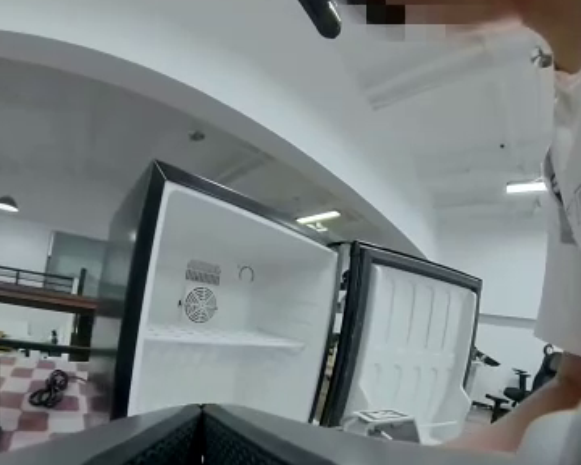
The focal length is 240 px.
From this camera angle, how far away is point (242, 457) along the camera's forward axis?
0.06 m

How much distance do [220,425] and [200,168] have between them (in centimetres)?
363.6

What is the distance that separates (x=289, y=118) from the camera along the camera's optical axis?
1662mm

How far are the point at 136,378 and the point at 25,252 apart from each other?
597.9 centimetres

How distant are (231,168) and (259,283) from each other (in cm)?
307.7

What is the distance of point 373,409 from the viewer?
0.44m

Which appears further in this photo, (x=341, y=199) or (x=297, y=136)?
(x=341, y=199)

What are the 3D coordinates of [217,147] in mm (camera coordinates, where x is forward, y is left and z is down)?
(2967, 852, -1083)

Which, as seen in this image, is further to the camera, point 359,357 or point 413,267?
point 413,267

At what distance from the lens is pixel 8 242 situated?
9.450ft

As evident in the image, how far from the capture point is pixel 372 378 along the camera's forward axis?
45.2 cm

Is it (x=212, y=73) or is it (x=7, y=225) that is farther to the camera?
(x=7, y=225)

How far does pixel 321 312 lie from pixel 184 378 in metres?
0.34

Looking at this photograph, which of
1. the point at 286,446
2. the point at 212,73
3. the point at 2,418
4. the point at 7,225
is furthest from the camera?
the point at 7,225

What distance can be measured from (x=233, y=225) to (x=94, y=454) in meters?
0.36

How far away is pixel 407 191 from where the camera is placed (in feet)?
10.66

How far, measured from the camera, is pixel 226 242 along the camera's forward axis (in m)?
0.47

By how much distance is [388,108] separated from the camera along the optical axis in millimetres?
2871

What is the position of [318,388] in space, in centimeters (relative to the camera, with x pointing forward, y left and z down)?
(45.5, -7.7, 31.2)

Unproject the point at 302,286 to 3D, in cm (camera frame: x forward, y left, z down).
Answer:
(54.7, -3.0, 11.8)

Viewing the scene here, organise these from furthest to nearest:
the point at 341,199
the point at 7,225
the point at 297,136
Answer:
the point at 7,225 > the point at 341,199 > the point at 297,136

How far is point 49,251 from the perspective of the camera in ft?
11.63

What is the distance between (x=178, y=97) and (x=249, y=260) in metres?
1.08
